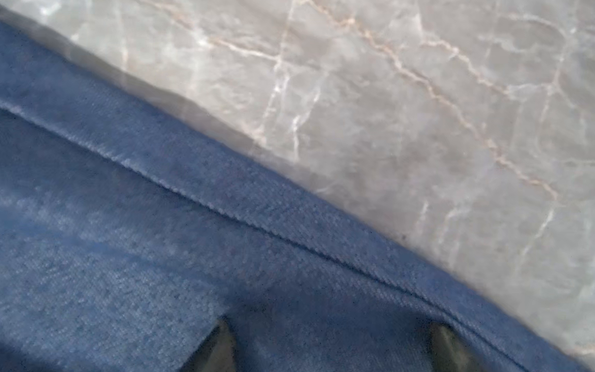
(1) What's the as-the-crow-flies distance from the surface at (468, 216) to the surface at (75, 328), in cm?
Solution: approx. 10.7 centimetres
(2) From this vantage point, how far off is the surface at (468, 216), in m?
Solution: approx. 0.096 metres
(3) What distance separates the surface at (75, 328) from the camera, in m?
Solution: approx. 0.096 metres
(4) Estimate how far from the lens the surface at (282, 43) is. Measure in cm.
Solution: approx. 8.3 centimetres
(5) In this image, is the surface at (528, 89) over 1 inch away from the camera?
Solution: yes
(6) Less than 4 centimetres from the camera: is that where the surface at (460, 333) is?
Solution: no
